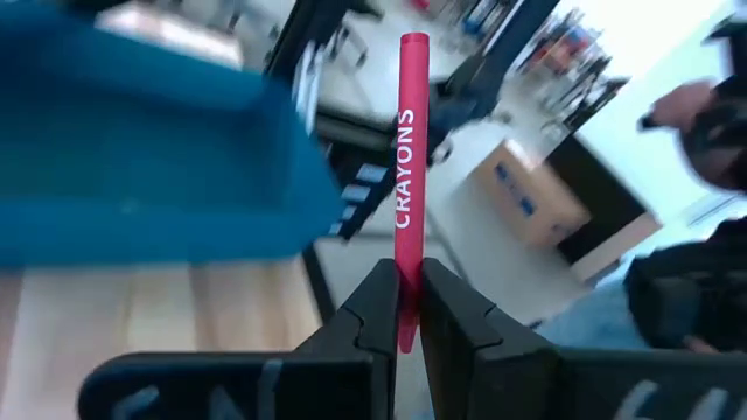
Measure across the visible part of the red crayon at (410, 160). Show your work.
True size ≈ 8.2 cm
Edges: (404, 351), (415, 33)
Size in pixels = sqrt((415 - 404)^2 + (351 - 33)^2) = 318 px
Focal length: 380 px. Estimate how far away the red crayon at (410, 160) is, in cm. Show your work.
Distance = focal length * true size / size in pixels = 380 * 8.2 / 318 = 9.8 cm
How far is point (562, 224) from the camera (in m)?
2.87
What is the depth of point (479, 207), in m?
2.87
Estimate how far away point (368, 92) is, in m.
2.96
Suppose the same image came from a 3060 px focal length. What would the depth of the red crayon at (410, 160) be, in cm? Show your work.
Distance = focal length * true size / size in pixels = 3060 * 8.2 / 318 = 78.9 cm
